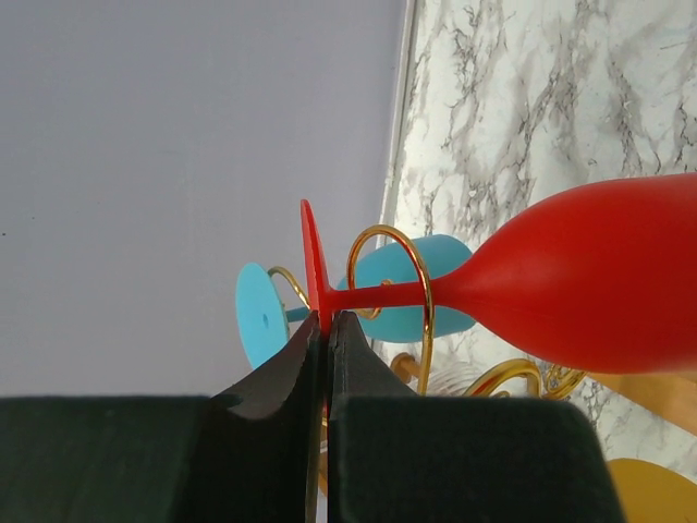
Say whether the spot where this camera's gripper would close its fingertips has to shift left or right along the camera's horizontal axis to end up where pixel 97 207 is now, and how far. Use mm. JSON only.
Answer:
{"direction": "left", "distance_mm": 284}

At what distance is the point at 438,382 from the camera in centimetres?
62.0

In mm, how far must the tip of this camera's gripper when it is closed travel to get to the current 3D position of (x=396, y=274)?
156

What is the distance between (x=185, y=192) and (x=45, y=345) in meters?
0.242

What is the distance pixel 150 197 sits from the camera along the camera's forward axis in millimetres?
512

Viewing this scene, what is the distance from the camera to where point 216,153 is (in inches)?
21.25

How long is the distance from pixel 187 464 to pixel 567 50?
0.519m

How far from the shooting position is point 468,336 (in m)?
0.576

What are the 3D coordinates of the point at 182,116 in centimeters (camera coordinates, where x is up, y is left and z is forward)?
(18.0, 20.2, 50.4)

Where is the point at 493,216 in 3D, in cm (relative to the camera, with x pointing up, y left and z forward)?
(6.3, -17.4, 52.5)

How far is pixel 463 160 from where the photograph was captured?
1.823 feet

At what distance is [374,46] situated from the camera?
0.616 m

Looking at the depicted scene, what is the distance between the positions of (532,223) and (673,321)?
0.185 feet

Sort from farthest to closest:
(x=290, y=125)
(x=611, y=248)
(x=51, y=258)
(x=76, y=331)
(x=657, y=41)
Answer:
(x=290, y=125) → (x=76, y=331) → (x=51, y=258) → (x=657, y=41) → (x=611, y=248)

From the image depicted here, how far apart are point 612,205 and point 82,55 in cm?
50.5

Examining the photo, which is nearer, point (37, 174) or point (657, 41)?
point (657, 41)

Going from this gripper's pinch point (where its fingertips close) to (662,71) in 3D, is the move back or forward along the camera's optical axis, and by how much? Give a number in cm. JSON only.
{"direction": "forward", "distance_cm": 21.9}

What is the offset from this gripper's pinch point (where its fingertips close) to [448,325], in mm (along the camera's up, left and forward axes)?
(-25, -80, 175)

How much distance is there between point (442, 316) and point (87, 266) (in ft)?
1.373

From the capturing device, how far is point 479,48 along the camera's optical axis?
0.519 metres

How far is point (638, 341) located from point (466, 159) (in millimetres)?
442

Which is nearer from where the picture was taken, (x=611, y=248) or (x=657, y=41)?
(x=611, y=248)

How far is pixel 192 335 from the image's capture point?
0.596 m

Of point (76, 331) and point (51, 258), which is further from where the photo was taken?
point (76, 331)

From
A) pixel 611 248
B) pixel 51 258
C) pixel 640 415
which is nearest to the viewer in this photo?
pixel 611 248

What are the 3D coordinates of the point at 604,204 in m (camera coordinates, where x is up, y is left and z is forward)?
(0.023, -0.091, 0.153)

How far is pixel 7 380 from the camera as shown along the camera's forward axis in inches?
19.00
